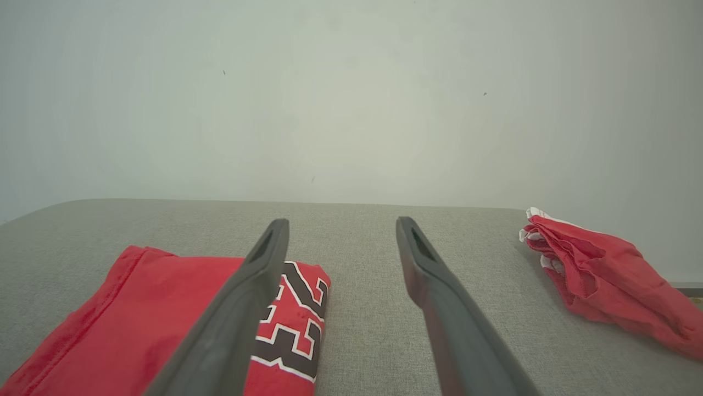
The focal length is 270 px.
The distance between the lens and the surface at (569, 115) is 56.4 cm.
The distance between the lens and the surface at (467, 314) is 6.8 cm.
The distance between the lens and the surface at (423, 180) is 64.7 cm.
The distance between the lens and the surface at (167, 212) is 46.1 cm.
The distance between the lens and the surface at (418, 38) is 52.9 cm.
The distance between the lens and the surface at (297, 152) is 64.0 cm.
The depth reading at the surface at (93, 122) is 64.2 cm.
